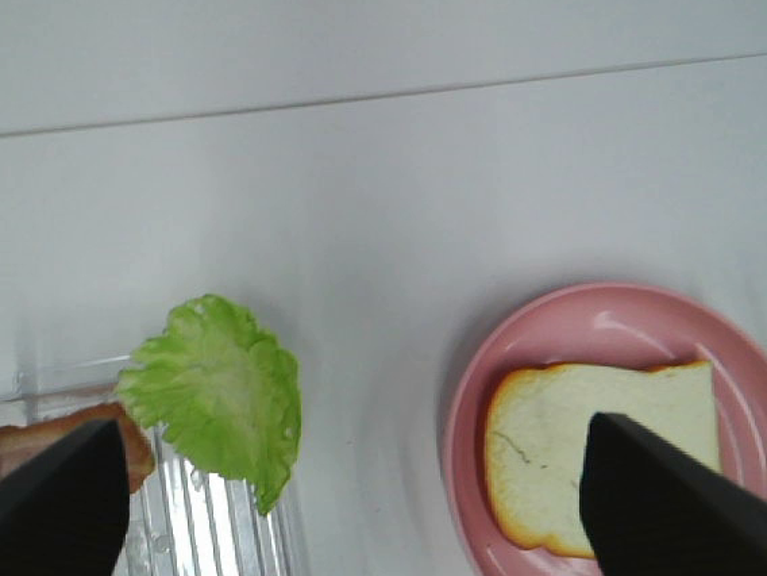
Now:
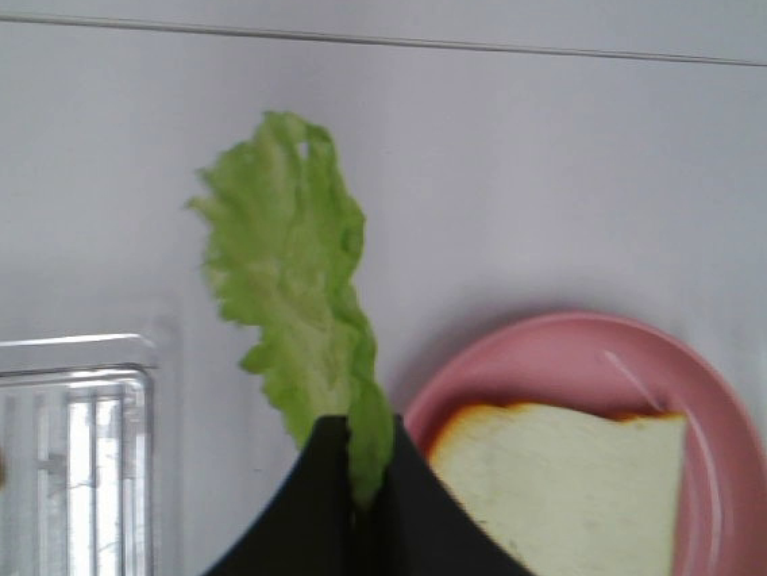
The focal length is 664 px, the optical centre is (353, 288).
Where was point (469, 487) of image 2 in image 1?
[524, 437]
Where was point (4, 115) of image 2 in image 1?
[130, 189]
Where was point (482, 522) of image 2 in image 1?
[543, 467]
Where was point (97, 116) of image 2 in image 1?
[197, 180]
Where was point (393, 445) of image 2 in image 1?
on the gripper
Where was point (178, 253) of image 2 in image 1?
[268, 276]
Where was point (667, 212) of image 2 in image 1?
[672, 193]
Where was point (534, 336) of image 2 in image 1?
[564, 308]
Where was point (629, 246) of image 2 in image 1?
[642, 226]
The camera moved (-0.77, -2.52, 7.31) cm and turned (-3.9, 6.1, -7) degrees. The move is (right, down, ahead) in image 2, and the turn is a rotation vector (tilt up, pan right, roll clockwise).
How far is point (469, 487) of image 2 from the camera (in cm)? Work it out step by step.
Match in image 1: (524, 437)
Lens distortion: small
Without the rotation = (524, 437) rotated by (3.9, -6.1, 7) degrees = (433, 403)
Disparity in y = 403 - 487 = -84 px
Pixels from centre = 403 - 288 = 115 px
Depth = (focal length · move down - pixels from centre · move ahead) / disparity = (664 · (-2.52) - 115 · 7.31) / (-84) = (-1673.28 - 840.65) / (-84) = -2513.93 / (-84) = 29.9 cm
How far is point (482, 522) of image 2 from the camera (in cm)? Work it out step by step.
Match in image 1: (543, 467)
Lens distortion: small
Without the rotation = (543, 467) rotated by (3.9, -6.1, 7) degrees = (447, 433)
Disparity in y = 433 - 522 = -89 px
Pixels from centre = 433 - 288 = 145 px
Depth = (focal length · move down - pixels from centre · move ahead) / disparity = (664 · (-2.52) - 145 · 7.31) / (-89) = (-1673.28 - 1059.95) / (-89) = -2733.23 / (-89) = 30.7 cm
